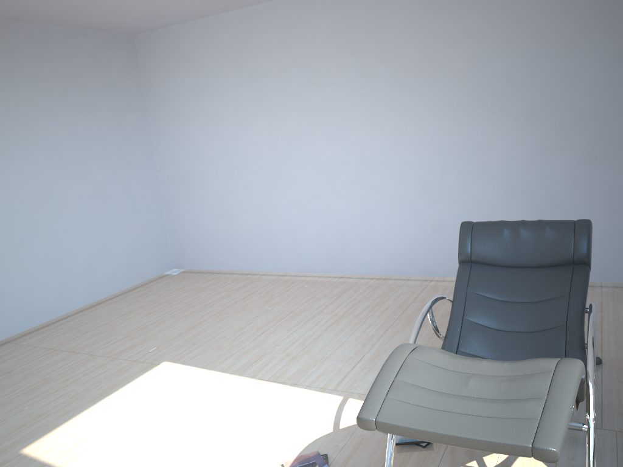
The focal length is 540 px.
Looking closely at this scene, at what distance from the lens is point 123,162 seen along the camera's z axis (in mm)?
6266

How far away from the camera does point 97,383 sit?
393 centimetres

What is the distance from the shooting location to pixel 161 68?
251 inches

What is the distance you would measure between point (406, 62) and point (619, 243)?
245cm

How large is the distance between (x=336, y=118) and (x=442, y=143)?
3.63ft

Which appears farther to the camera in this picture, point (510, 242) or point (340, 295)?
point (340, 295)

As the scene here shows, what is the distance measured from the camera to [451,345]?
288 cm

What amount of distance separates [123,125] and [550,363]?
555cm

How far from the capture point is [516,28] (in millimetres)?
4545

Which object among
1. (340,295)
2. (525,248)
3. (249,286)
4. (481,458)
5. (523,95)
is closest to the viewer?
(481,458)

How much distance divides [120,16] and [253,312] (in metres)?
3.26

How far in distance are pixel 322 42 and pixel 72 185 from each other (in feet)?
9.78

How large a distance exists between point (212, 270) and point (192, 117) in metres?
1.87

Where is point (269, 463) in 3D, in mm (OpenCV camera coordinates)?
(-215, 1170, 2749)

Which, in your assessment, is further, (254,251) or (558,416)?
(254,251)

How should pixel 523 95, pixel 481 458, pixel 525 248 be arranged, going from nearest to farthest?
pixel 481 458, pixel 525 248, pixel 523 95

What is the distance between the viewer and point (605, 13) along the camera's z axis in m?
4.23

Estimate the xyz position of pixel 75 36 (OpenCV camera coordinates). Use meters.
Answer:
(-2.49, -2.08, 5.71)

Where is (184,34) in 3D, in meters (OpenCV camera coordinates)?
(-1.44, -2.25, 6.10)

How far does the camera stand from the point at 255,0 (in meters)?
5.42

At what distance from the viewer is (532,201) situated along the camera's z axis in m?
4.80

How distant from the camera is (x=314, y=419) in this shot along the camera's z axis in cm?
310

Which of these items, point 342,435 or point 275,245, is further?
point 275,245
